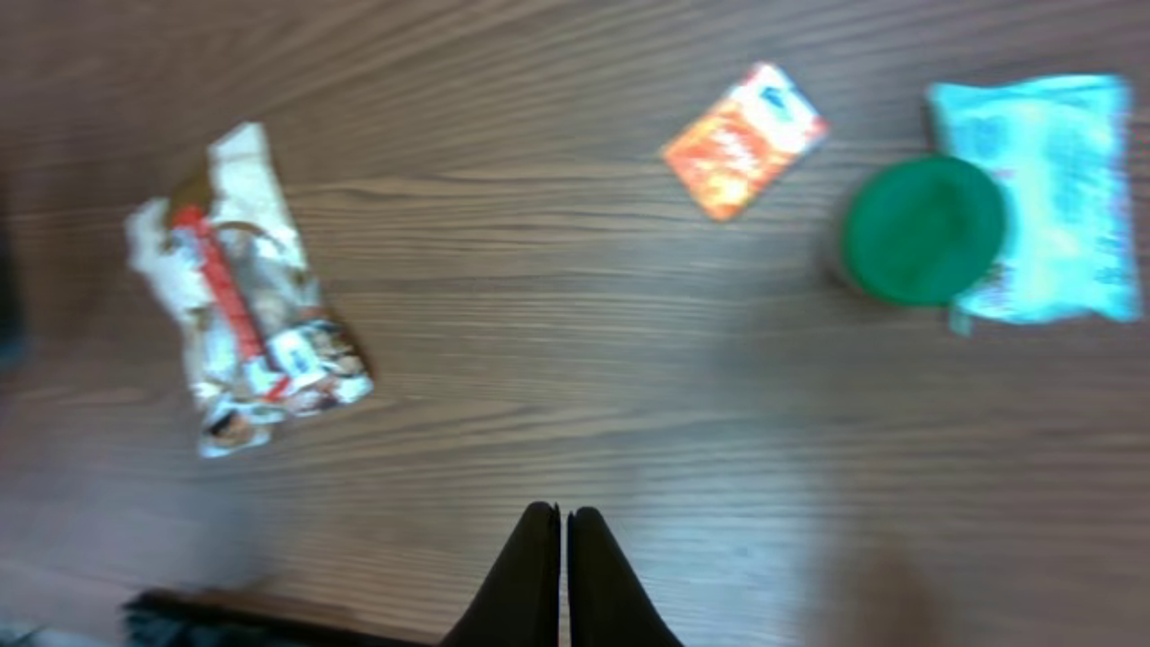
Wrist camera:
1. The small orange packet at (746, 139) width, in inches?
Something like 2.1 in.
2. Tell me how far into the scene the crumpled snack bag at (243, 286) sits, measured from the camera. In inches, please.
About 16.9 in.
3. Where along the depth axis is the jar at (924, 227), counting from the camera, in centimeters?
The camera is 24.8 cm from the jar at (924, 227).
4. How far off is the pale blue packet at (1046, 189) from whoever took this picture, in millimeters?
Its depth is about 280 mm.
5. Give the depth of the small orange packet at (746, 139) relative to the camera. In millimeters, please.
Roughly 318 mm.
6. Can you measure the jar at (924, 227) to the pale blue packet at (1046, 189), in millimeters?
My estimate is 89 mm.
